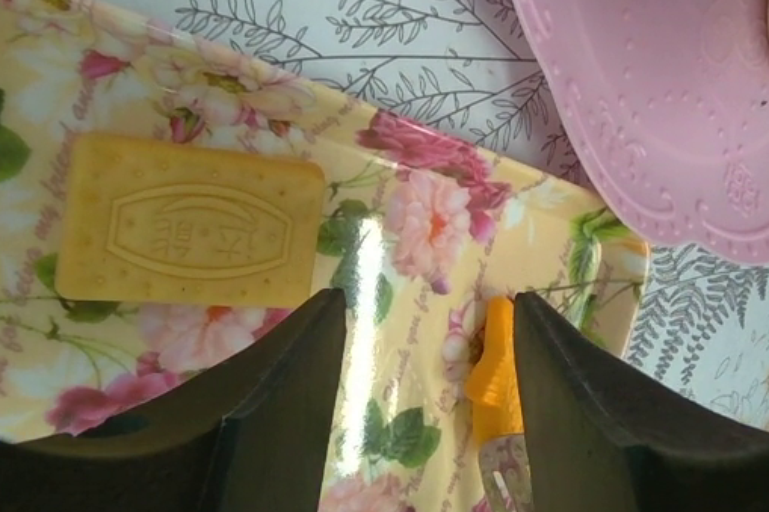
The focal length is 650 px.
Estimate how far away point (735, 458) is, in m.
0.043
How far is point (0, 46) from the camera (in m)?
0.124
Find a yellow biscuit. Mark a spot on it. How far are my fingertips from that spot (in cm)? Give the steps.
Where the fingertips would meet: at (430, 303), depth ≈ 14.9 cm
Yellow biscuit: at (189, 218), depth ≈ 14.3 cm
Forward = object depth − fingertip depth = 14.3 − 14.9 = -0.6 cm
Right of the fingertips ≈ -5.3 cm
Down from the fingertips ≈ -1.9 cm
Distance = √(forward² + right² + down²) = √((-0.6)² + (-5.3)² + (-1.9)²) = 5.7 cm
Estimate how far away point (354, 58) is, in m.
0.171
